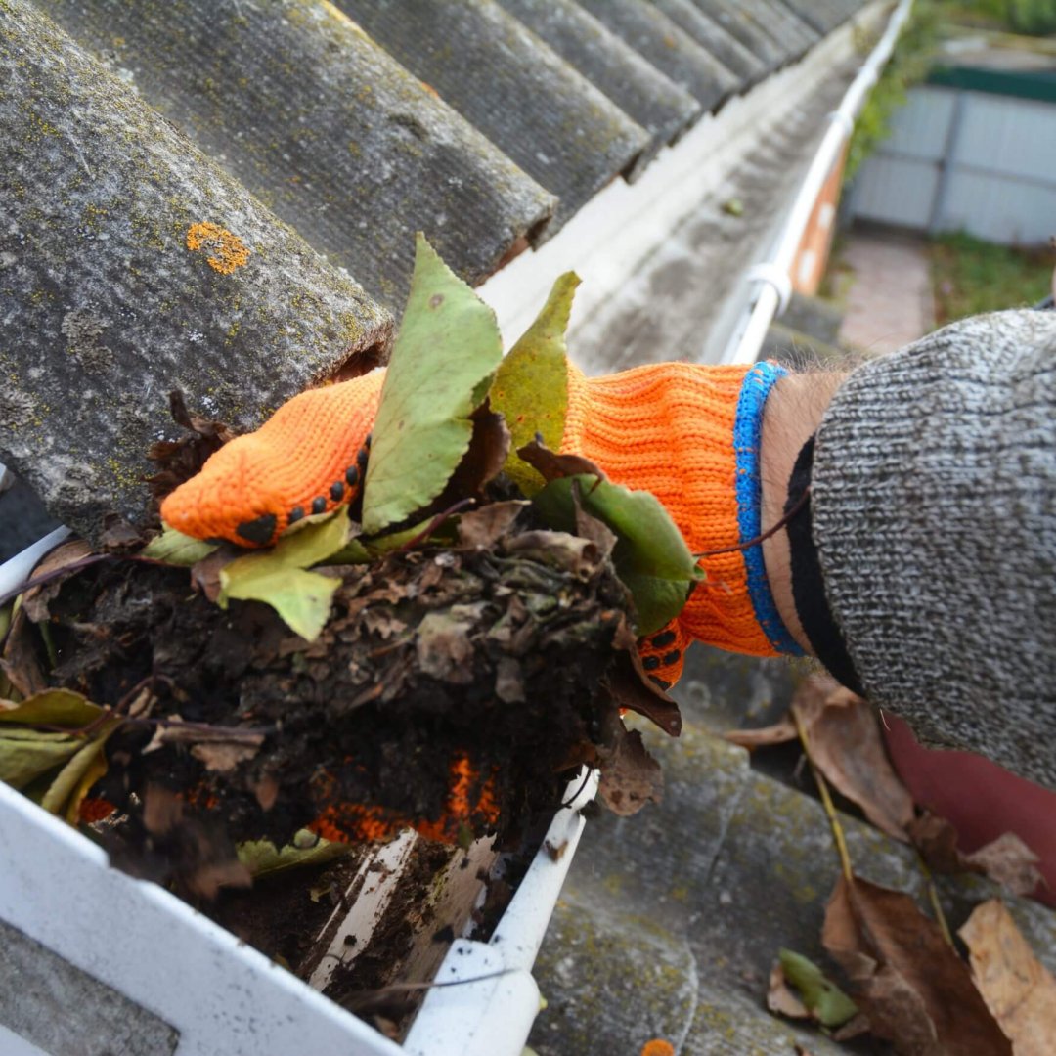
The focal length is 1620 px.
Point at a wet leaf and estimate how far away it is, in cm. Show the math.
Location: (429, 392)
Edges: (395, 523), (457, 278)
Span in the image = √((457 - 395)² + (523 - 278)²) = 253 px
Physical span ≈ 7.0 cm
Distance from the camera = focal length × physical span / span in the image = 1620 × 7.0 / 253 = 44.8 cm
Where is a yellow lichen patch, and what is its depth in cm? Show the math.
Location: (218, 246)
Edges: (188, 227), (244, 263)
Span in the image = √((244 - 188)² + (263 - 227)²) = 67 px
Physical span ≈ 2.1 cm
Distance from the camera = focal length × physical span / span in the image = 1620 × 2.1 / 67 = 50.8 cm
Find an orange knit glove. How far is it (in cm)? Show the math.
Location: (599, 426)
Edges: (183, 485), (758, 496)
Span in the image = √((758 - 183)² + (496 - 485)²) = 575 px
Physical span ≈ 17.5 cm
Distance from the camera = focal length × physical span / span in the image = 1620 × 17.5 / 575 = 49.3 cm
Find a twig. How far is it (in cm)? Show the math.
Location: (826, 801)
Edges: (794, 710), (852, 879)
Span in the image = √((852 - 794)² + (879 - 710)²) = 179 px
Physical span ≈ 8.2 cm
Distance from the camera = focal length × physical span / span in the image = 1620 × 8.2 / 179 = 74.2 cm
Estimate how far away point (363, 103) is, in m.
0.612
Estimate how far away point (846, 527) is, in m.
0.463
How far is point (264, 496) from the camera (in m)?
0.434
